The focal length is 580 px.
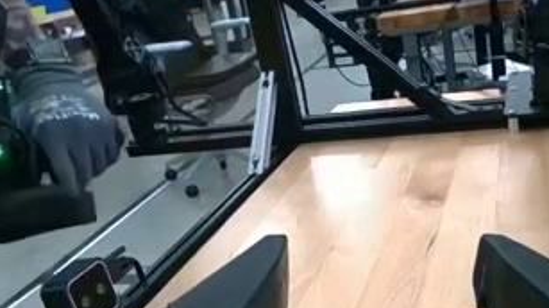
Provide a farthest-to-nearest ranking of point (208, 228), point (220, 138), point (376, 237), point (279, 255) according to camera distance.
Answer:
point (220, 138)
point (208, 228)
point (376, 237)
point (279, 255)

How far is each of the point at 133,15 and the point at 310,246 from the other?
8.921ft

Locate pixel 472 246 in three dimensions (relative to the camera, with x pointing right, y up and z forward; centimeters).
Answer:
(16.5, -7.6, 46.5)

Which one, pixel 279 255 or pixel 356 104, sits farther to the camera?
pixel 356 104

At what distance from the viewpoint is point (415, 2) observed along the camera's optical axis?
6.836 feet

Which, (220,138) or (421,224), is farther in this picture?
(220,138)

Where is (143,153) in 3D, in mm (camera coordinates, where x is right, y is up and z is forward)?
(-204, 1, 952)

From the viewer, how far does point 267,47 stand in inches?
31.27

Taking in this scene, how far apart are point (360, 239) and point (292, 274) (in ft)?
0.247

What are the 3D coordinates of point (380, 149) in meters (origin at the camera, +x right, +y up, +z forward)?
(0.136, 0.006, 0.735)

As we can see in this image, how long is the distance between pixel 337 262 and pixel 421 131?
1.050 ft

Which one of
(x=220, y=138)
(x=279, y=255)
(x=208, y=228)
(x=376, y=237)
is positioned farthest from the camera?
(x=220, y=138)

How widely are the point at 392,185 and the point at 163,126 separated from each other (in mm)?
448

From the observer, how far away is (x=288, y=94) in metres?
0.811

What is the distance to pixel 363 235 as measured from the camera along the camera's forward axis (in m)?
0.530

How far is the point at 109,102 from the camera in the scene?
92.3cm

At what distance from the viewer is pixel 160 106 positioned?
0.935 metres

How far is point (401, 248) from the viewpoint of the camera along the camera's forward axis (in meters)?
0.489

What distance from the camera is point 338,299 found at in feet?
1.442

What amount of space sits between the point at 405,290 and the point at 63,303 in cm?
25.4

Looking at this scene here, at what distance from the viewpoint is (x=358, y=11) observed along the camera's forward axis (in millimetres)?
2134

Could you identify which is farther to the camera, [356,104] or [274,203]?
[356,104]

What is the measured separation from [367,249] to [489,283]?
414 mm
